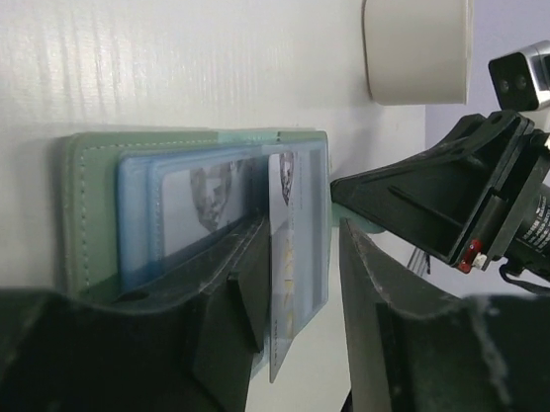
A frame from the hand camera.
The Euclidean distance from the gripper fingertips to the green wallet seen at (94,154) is 7.9 centimeters.
